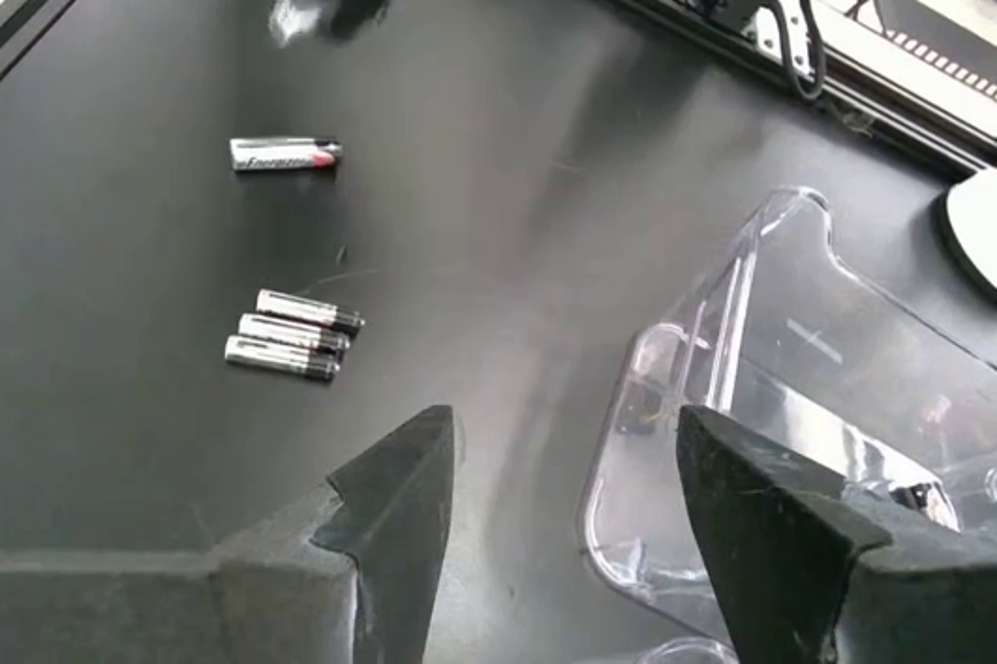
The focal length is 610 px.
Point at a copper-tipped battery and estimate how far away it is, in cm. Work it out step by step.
Pixel: (261, 327)
Endpoints: (239, 322), (349, 345)
Apparent span = √((349 − 239)² + (345 − 322)²) = 112 px
Actual span ≈ 4.6 cm
Distance = focal length × actual span / apparent span = 610 × 4.6 / 112 = 25.1 cm
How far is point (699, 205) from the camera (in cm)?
39.3
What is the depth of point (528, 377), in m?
0.294
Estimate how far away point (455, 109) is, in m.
0.353
